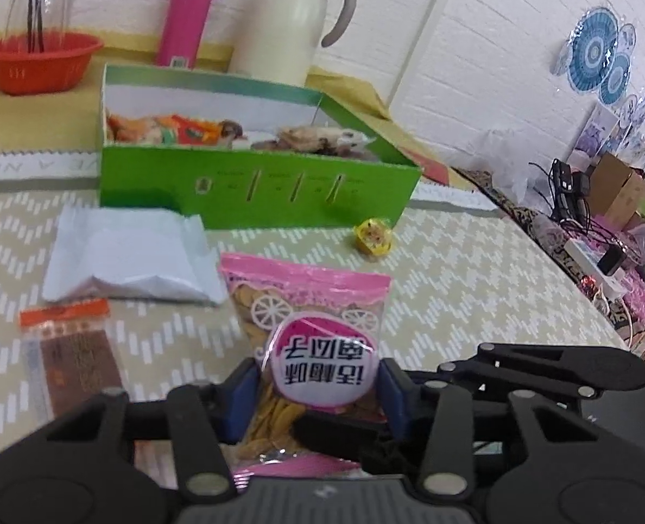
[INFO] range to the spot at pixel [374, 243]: 343 mm
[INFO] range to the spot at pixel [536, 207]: 976 mm
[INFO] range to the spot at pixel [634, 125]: 1346 mm
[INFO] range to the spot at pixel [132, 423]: 83 mm
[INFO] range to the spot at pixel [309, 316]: 153 mm
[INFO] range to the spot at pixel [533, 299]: 400 mm
